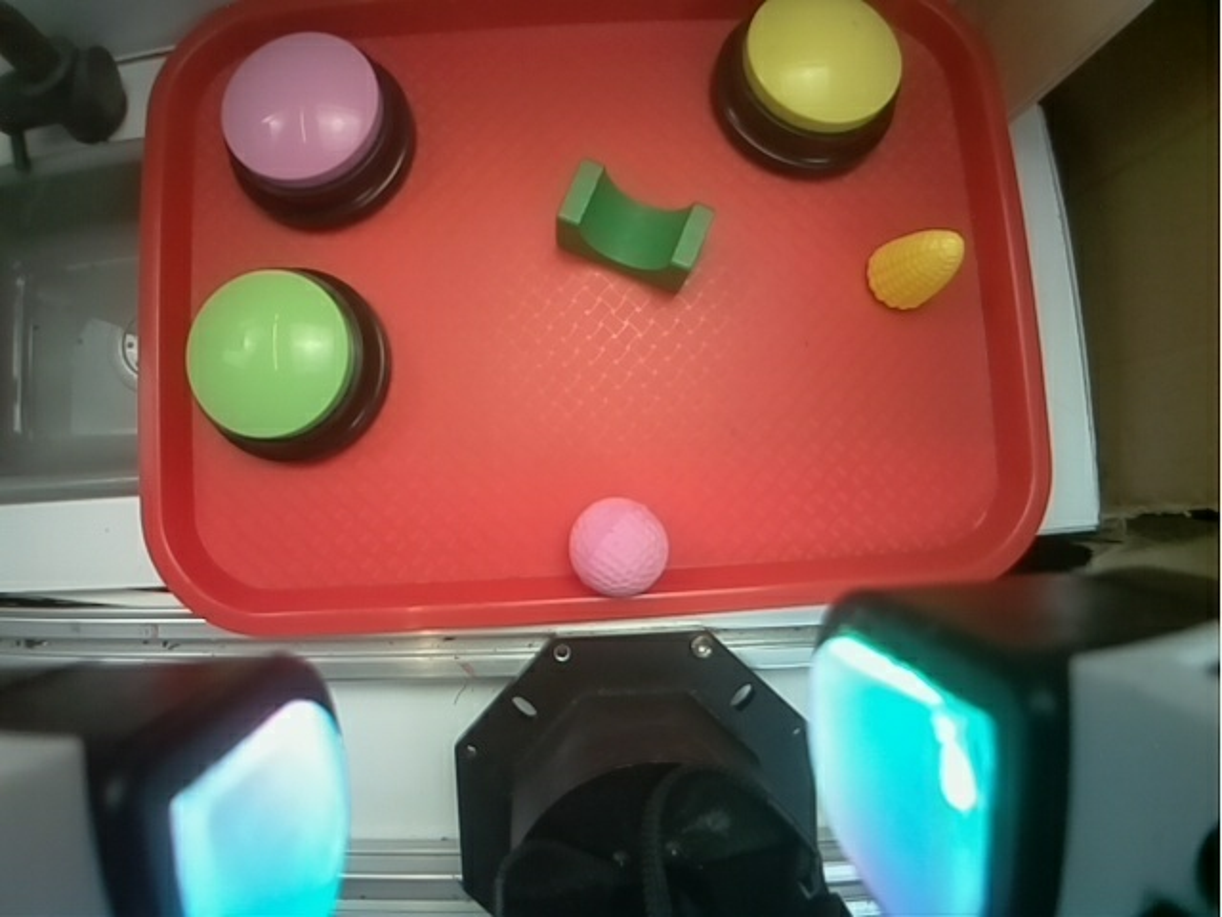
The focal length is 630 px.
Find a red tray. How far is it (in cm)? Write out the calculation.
Position in the image: (573, 430)
Edges: (142, 318), (1033, 318)
Size in pixels = 1033 - 142 = 891 px
Actual size ~ 41.8 cm
Distance = focal length * actual size / size in pixels = 630 * 41.8 / 891 = 29.6 cm
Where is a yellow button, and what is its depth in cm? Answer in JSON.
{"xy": [821, 67], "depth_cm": 26.8}
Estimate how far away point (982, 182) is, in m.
0.292
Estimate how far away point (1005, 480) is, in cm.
29.1
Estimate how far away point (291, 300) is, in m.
0.259
